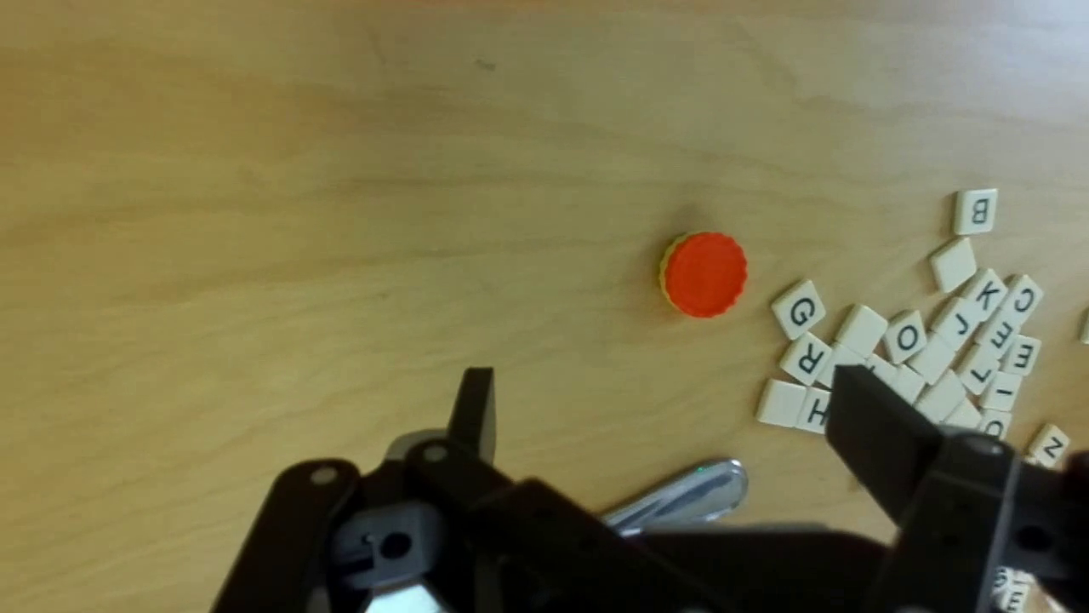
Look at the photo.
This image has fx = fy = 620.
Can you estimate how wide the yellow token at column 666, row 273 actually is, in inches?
Close to 1.3 in.
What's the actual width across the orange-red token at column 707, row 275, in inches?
About 1.4 in.
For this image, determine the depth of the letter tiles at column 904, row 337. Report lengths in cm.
The depth is 27.5 cm.
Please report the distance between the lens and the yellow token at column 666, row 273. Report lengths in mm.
It's 228 mm away.
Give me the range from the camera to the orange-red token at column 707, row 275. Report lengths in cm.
The camera is 22.9 cm from the orange-red token at column 707, row 275.
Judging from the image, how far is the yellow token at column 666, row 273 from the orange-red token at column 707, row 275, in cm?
approx 1.5 cm
